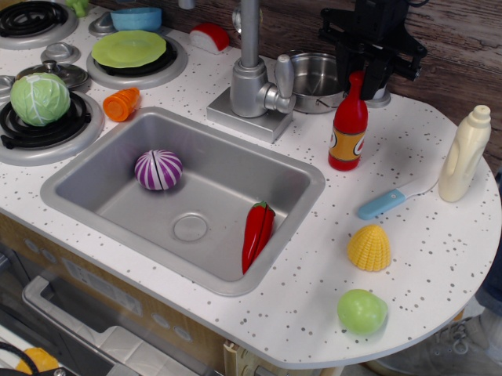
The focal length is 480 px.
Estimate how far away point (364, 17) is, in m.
0.392
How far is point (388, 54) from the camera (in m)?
0.408
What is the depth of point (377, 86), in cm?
43.1
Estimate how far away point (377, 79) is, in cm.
42.3
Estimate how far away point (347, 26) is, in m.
0.415
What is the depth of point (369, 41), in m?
0.403
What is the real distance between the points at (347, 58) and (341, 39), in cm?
1.7
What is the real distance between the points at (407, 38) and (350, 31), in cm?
4.8
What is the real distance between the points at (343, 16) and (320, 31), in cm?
2.8
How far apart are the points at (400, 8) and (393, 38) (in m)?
0.025
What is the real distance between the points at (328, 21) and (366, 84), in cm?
6.7
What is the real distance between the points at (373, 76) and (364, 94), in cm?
2.7
